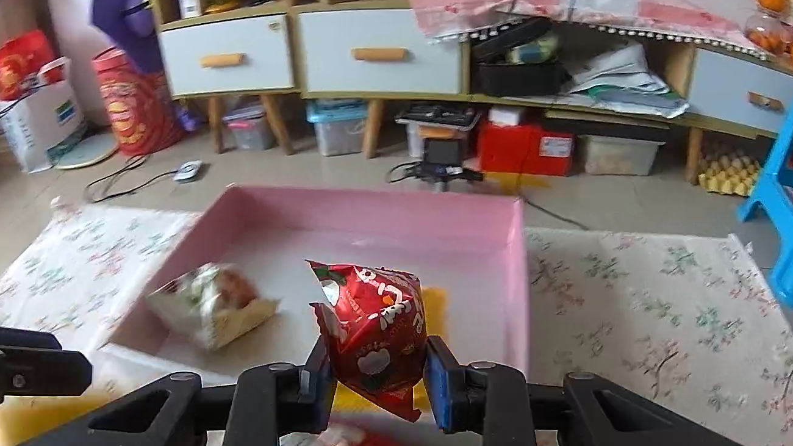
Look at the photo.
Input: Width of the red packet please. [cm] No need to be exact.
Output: 3
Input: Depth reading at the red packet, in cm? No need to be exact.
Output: 12
